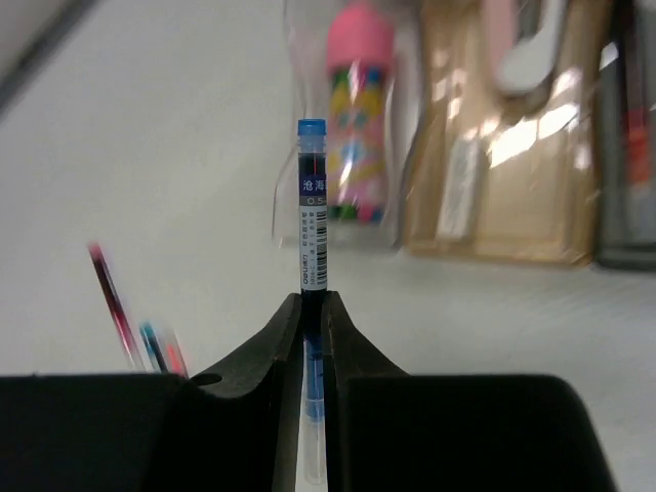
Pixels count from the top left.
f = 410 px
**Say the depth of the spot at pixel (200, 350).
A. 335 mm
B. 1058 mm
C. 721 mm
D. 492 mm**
A

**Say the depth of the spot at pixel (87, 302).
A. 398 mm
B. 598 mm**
A

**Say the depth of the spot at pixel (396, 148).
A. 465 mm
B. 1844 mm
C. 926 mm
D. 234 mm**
D

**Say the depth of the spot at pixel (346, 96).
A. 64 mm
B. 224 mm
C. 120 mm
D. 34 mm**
B

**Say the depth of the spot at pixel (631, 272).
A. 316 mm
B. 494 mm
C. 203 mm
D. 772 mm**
C

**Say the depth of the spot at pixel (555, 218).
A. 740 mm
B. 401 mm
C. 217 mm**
C

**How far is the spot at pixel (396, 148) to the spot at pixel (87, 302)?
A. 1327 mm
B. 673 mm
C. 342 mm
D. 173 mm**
C

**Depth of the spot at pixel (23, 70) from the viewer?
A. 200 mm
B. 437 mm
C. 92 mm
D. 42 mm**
B

